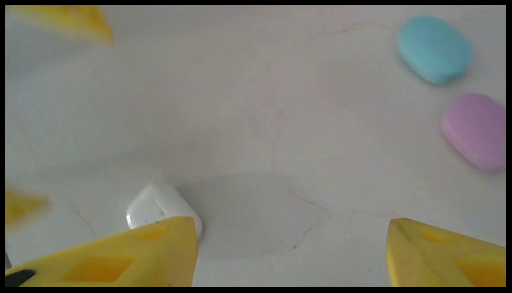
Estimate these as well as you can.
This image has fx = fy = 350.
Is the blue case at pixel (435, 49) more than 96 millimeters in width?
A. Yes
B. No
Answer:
B
